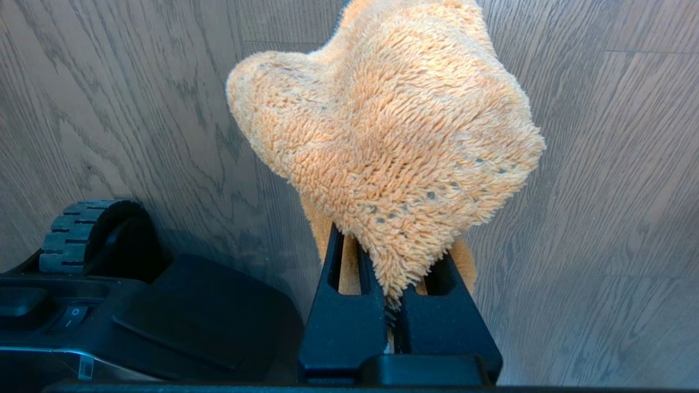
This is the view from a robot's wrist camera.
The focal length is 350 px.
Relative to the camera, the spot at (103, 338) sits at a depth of 294 mm.
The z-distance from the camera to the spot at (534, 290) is 398 mm.
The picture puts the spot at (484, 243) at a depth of 377 mm.
